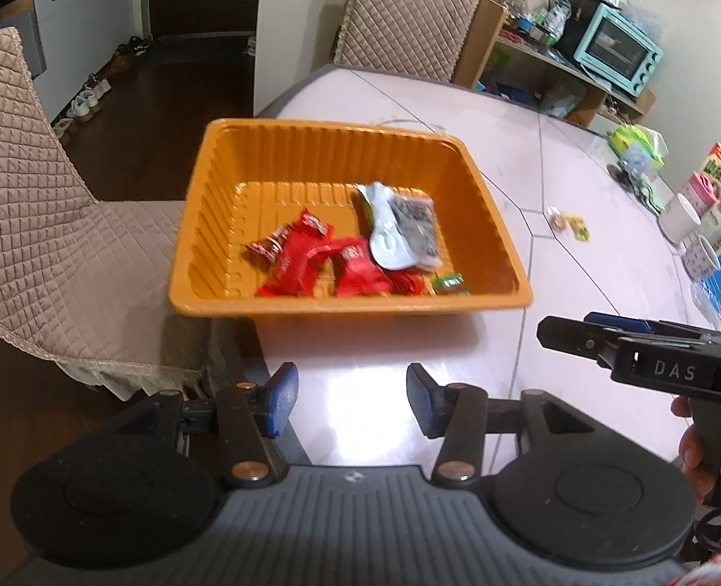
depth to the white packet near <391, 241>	30.8 cm
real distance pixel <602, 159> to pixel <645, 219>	17.8 cm
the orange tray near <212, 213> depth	26.7 cm
